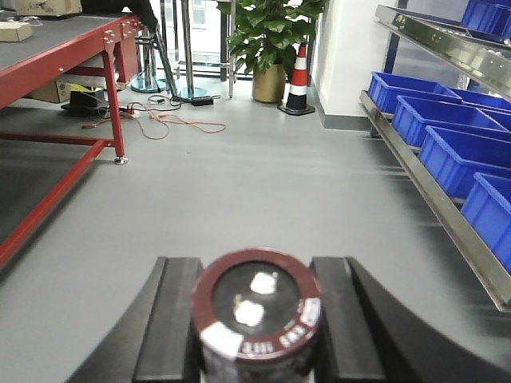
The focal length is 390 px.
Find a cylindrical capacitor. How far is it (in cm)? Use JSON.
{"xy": [256, 302], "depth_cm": 9.3}
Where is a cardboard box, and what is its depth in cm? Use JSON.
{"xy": [13, 31], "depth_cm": 162.0}
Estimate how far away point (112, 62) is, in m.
2.069
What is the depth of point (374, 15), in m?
2.509
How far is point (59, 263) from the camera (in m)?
1.630
